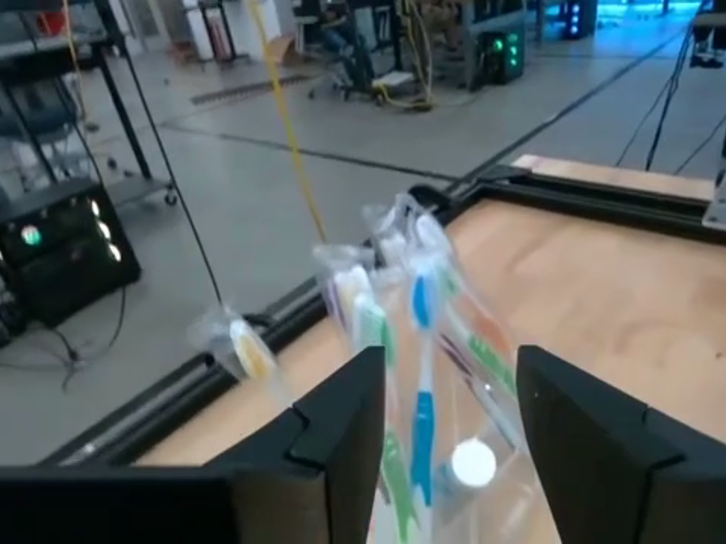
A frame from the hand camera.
(1) Move the end effector until it points at the blue toothbrush at x=422, y=380 — how far in each direction, sideways and vertical (m)? Round it. Digits only. Count left and up as positive.
Solution: 0.00, -0.07
(2) What's the z-distance of the blue toothbrush at x=422, y=380 from the camera (m)? Round it. Digits only.
Solution: 0.24
